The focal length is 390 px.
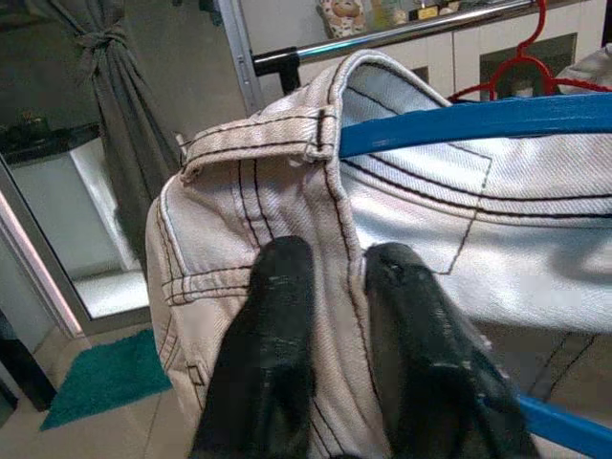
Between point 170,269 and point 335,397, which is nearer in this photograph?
point 335,397

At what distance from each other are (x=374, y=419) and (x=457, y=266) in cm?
4.5

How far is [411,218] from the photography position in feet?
0.359

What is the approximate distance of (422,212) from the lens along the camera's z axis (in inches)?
4.29

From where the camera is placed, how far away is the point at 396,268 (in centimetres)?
7.9

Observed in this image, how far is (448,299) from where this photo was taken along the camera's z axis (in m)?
0.073

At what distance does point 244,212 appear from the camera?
112 millimetres

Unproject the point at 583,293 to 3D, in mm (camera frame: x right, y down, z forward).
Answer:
(69, 16, 97)

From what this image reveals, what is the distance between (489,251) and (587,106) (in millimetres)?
42

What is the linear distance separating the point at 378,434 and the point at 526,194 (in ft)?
0.228

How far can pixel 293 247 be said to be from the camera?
3.35 inches

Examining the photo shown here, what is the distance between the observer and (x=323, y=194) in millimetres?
96

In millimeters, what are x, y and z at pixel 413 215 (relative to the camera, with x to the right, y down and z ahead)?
(29, -4, 109)

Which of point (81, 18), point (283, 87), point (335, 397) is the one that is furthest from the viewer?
point (81, 18)

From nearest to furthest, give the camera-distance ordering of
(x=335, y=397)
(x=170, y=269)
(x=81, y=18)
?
(x=335, y=397), (x=170, y=269), (x=81, y=18)

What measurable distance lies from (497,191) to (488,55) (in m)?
0.937

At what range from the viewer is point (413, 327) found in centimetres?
6.6

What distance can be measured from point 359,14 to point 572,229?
106.9 centimetres

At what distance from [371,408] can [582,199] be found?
7.2 centimetres

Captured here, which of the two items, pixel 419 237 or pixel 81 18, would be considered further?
pixel 81 18

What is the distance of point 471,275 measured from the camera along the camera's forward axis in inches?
4.22

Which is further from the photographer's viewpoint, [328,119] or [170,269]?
[170,269]

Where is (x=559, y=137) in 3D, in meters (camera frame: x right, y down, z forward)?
(0.060, -0.022, 0.092)
